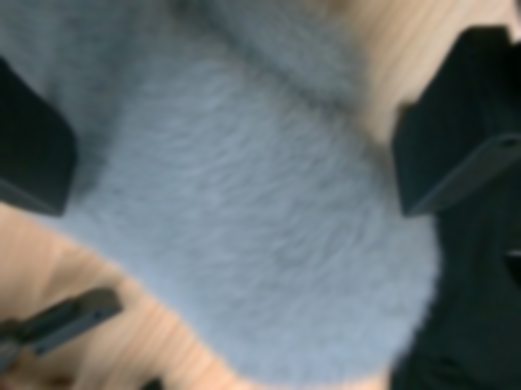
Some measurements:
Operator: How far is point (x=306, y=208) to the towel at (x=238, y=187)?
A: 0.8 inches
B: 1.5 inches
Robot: A
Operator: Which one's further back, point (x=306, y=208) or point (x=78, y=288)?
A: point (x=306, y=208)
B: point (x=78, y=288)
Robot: B
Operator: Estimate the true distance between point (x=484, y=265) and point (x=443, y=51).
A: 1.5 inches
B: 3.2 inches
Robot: B
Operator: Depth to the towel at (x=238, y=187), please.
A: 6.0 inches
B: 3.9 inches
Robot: B
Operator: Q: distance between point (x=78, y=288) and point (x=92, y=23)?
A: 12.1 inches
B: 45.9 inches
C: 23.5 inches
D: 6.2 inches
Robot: D
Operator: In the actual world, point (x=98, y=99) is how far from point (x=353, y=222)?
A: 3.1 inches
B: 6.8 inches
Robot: A
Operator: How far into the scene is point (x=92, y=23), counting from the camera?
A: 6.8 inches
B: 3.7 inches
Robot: B
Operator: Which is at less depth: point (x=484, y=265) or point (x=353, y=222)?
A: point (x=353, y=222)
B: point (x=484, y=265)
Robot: A
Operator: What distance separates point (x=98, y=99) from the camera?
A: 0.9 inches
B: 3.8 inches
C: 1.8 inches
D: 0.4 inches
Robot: B
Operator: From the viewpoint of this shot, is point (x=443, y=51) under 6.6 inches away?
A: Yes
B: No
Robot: A
